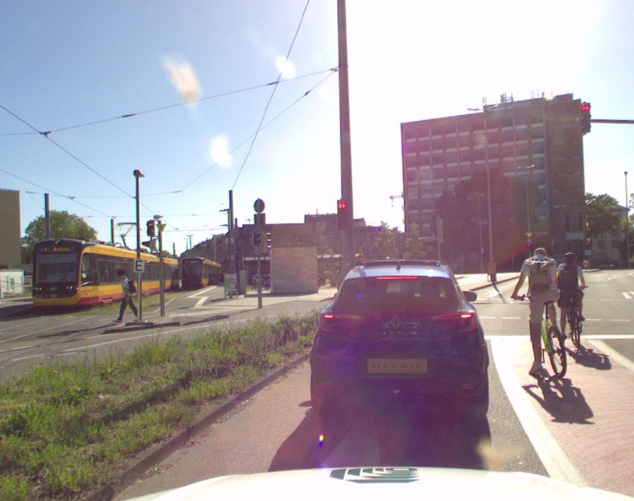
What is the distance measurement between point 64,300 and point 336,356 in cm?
2320

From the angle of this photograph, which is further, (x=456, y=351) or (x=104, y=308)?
(x=104, y=308)

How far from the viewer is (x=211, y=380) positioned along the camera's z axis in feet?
21.9

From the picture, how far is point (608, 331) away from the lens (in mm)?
11072

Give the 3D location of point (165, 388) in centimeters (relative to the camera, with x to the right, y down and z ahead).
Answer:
(-170, 155, 624)

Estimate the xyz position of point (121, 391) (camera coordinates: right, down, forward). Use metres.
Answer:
(-2.11, 1.53, 6.05)

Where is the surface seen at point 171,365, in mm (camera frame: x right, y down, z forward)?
(-1970, 1570, 7555)

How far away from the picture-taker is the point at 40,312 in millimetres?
27592

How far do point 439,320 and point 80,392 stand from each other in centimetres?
389

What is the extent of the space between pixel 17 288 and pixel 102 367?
56.8 metres

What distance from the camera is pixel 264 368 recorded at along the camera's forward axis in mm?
7386

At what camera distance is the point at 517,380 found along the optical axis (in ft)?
21.8

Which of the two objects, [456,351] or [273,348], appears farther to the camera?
[273,348]

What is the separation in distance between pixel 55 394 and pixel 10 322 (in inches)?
708

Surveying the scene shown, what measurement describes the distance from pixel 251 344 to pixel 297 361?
1.03 m

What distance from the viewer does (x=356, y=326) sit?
509cm

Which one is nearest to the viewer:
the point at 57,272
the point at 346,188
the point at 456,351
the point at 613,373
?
the point at 456,351

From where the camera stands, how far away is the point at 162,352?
8.25 m

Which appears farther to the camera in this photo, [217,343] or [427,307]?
[217,343]

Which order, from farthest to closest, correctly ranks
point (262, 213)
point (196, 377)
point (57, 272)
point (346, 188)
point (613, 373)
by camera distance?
point (57, 272)
point (262, 213)
point (346, 188)
point (613, 373)
point (196, 377)

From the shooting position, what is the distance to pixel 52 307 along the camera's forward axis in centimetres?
2554

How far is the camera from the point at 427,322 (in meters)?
4.95

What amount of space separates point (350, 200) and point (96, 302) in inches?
698
